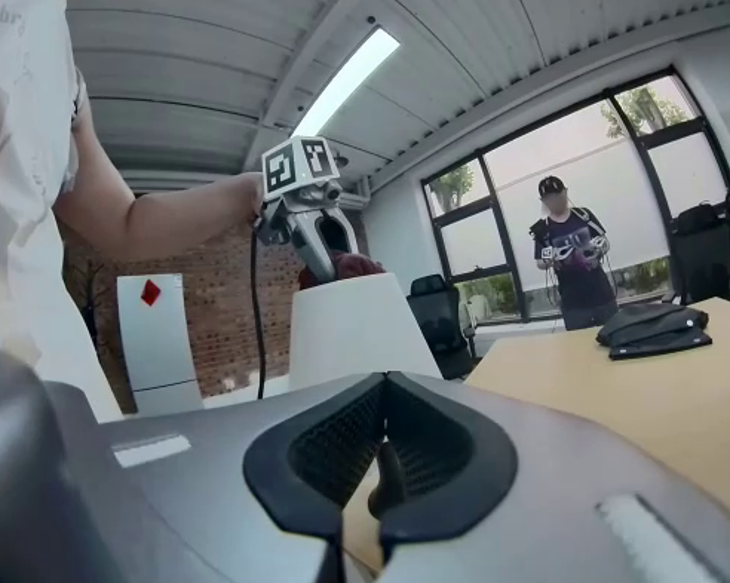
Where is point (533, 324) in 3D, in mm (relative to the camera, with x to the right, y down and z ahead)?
(1865, 417, 2127)

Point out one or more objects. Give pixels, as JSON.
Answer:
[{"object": "table", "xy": [680, 407]}]

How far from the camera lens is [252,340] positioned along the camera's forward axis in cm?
247.4

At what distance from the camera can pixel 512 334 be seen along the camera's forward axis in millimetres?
2178

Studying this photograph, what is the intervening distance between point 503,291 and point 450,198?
4.733 feet

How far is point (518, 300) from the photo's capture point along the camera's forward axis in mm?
2253

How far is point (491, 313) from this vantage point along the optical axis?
8.612ft

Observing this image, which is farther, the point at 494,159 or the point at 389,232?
the point at 389,232

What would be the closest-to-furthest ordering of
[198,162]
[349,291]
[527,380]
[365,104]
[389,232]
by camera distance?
[349,291], [527,380], [365,104], [198,162], [389,232]

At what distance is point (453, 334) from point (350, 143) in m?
2.45

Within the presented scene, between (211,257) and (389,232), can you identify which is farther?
(389,232)

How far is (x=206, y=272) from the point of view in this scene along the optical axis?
2.25 meters

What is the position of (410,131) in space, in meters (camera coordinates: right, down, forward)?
(0.528, -1.946, 2.275)

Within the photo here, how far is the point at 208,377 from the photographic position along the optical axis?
6.992ft

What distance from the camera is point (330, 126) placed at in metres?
2.03

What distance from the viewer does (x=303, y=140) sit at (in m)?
0.23

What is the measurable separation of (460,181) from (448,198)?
0.918 ft

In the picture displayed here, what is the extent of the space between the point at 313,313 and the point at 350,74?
1710mm
